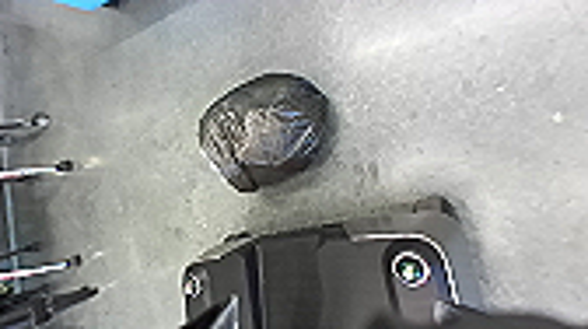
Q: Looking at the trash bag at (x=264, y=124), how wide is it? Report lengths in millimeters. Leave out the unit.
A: 314
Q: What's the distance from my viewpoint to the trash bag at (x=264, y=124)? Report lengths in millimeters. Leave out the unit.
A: 751
